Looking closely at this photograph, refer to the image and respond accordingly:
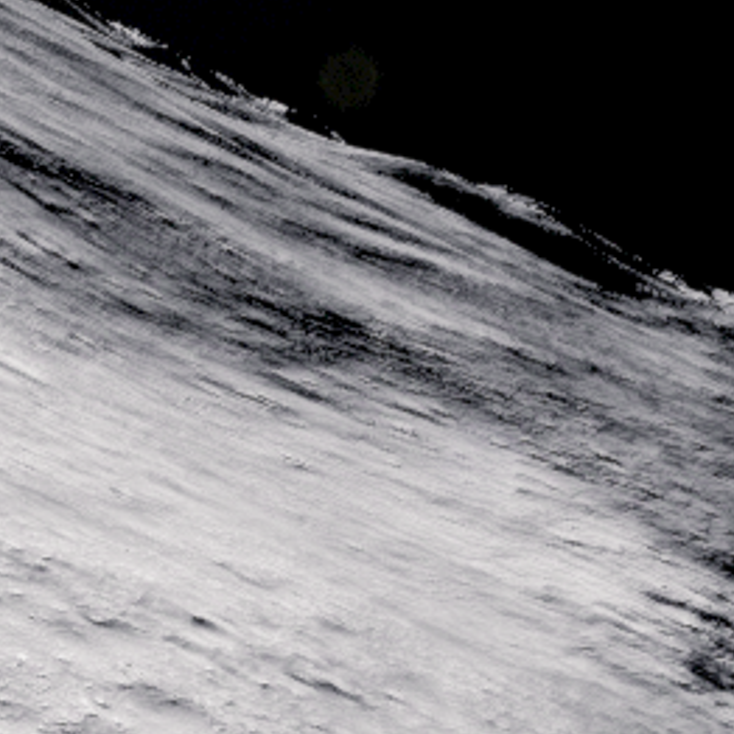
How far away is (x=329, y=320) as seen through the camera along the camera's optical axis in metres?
42.8

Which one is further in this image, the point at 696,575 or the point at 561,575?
the point at 696,575

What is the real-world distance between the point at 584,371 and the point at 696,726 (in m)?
49.2

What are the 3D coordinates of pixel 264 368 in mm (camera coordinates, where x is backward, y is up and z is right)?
(-31026, 104, -3434)

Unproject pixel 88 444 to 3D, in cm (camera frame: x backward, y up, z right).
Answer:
(-1433, -110, -427)

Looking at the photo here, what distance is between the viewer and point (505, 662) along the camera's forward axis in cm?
1344

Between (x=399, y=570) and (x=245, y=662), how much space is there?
24.9 ft

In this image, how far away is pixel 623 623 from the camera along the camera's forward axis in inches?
790

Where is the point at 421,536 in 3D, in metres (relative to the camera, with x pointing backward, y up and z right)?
(-19.94, -3.52, 1.21)

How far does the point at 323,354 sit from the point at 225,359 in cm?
785

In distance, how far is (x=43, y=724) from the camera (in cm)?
619

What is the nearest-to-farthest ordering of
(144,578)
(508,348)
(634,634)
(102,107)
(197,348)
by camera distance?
1. (144,578)
2. (634,634)
3. (197,348)
4. (508,348)
5. (102,107)

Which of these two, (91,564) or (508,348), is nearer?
(91,564)

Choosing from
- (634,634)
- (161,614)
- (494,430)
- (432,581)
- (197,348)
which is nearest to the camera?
(161,614)

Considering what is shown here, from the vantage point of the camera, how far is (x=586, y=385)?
59099 millimetres

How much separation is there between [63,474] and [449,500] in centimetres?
1462

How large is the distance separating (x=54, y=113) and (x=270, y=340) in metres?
32.0

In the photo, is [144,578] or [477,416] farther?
[477,416]

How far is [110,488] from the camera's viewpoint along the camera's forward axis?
12491 mm

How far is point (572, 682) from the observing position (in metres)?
14.2

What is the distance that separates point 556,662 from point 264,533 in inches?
201

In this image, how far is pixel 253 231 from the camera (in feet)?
184

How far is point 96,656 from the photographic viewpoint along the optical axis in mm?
7423
